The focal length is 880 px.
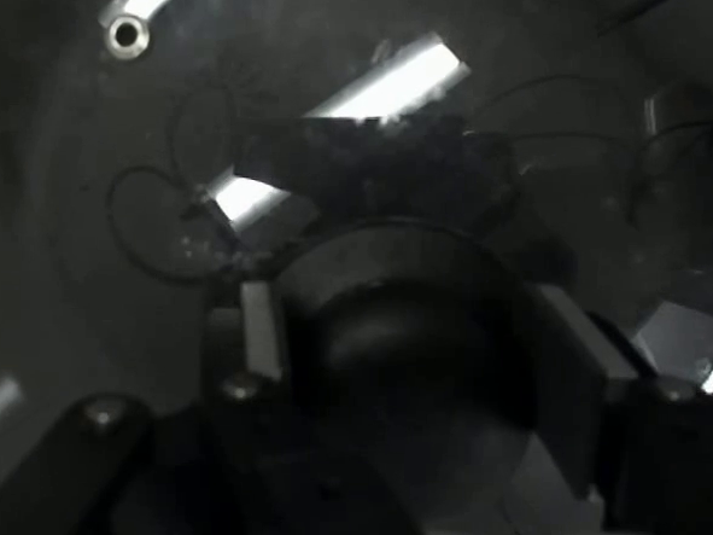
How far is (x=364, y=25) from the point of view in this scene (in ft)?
0.700

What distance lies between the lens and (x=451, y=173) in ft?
0.725

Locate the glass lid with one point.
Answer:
[27, 168]

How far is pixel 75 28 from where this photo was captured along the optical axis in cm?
20.6

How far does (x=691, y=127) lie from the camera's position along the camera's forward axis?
0.749ft

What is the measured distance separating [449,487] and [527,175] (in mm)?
88

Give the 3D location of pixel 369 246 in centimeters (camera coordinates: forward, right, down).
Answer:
(17.8, 0.2, -0.4)

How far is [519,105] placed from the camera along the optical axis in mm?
222

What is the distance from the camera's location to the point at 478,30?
0.217 meters

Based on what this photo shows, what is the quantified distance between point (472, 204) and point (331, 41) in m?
0.052

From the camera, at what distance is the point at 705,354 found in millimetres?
233

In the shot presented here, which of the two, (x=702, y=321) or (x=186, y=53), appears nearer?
(x=186, y=53)

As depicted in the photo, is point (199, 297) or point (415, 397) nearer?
point (415, 397)

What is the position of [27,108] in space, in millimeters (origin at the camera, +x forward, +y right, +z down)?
(209, -81, -39)

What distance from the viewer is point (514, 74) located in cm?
22.1

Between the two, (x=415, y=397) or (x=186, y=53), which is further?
(x=186, y=53)

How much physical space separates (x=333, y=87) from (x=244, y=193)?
0.111 ft

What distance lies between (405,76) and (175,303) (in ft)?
0.263
